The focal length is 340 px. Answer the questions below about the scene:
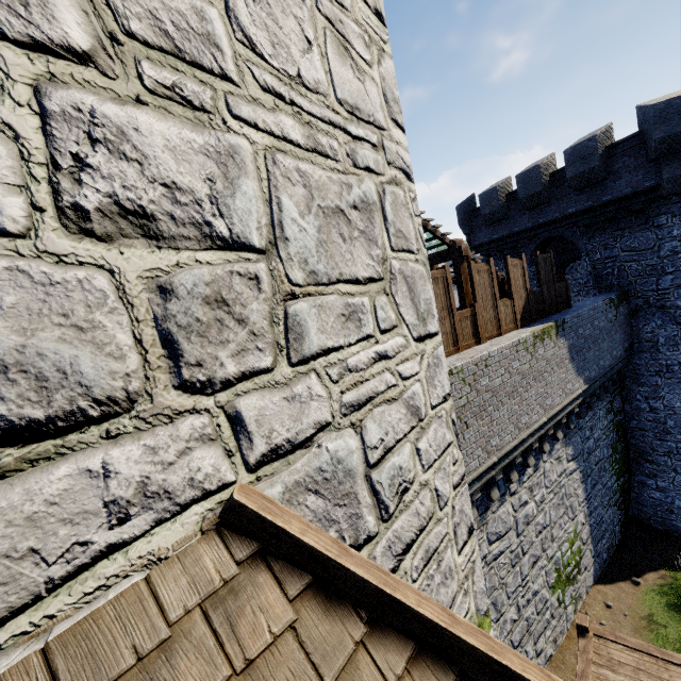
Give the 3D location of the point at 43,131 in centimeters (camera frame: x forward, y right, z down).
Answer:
(110, -96, -67)

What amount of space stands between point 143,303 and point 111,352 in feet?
0.69

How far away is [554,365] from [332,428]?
34.3 ft

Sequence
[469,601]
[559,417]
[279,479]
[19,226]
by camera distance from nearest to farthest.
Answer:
[19,226], [279,479], [469,601], [559,417]

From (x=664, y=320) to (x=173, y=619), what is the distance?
18.6 meters

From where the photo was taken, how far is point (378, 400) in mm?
2426

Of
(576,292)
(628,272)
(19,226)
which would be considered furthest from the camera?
(576,292)

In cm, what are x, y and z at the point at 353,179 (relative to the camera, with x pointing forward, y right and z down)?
(246, 10, -117)

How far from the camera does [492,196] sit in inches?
742

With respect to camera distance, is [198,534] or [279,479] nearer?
[198,534]

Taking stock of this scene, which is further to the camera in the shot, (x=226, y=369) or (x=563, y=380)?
(x=563, y=380)

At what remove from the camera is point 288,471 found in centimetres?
174

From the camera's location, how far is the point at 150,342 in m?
1.29

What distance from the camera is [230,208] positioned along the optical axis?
1622 mm

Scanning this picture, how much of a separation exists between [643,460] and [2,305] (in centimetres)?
2051

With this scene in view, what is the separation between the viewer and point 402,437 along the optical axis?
2635mm

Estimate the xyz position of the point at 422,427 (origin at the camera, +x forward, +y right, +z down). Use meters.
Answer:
(2.91, 0.70, 0.74)

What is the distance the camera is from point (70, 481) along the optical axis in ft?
3.50

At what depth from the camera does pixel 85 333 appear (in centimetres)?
113

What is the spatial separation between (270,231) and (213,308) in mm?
562

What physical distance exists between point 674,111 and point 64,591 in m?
18.6

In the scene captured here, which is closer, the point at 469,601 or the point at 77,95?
the point at 77,95

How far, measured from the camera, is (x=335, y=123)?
2.35 metres
